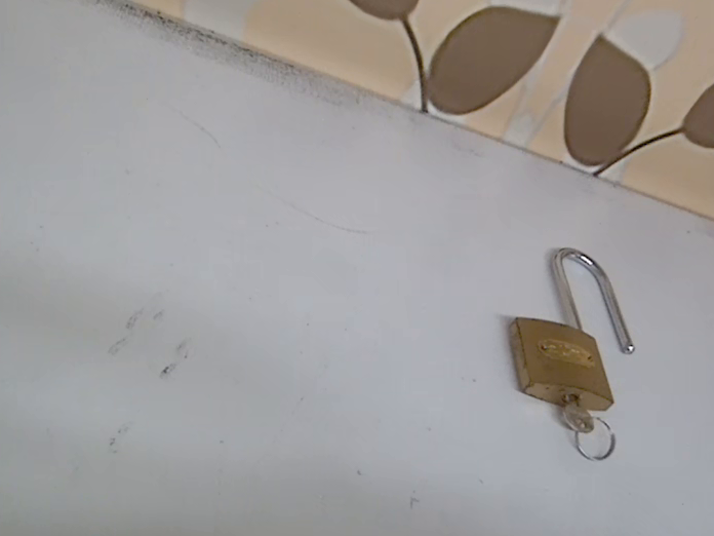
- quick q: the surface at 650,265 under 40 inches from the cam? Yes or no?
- Yes.
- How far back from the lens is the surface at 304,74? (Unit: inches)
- 20.3 inches from the camera.
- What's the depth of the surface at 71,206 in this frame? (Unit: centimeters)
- The depth is 35.6 centimeters.
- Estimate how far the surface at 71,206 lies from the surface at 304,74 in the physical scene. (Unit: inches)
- I get 8.5 inches.
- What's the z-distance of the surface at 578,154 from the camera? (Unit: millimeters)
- Approximately 602 millimeters.
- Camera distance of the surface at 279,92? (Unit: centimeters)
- Estimated at 48.9 centimeters.
